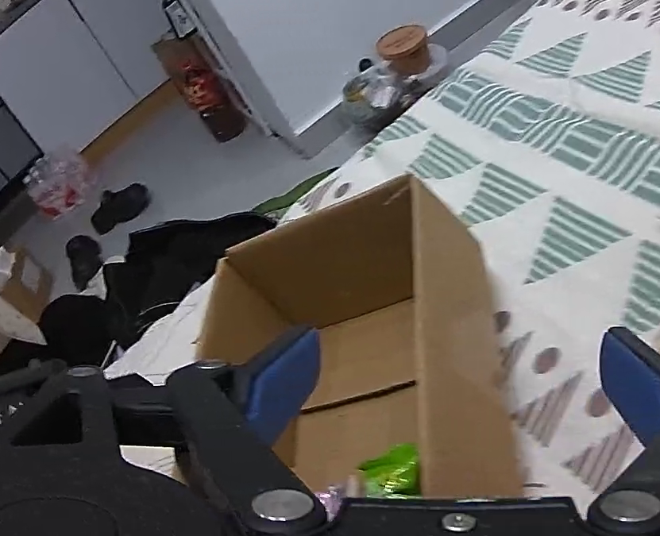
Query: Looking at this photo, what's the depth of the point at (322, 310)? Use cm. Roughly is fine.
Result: approximately 42 cm
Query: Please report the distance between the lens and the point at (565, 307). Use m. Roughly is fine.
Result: approximately 0.33 m
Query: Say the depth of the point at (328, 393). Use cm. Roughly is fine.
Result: approximately 39 cm
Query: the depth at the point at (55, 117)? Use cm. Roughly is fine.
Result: approximately 227 cm
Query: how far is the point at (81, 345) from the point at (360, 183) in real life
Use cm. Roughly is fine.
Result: approximately 100 cm
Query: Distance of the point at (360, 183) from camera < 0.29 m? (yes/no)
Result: no
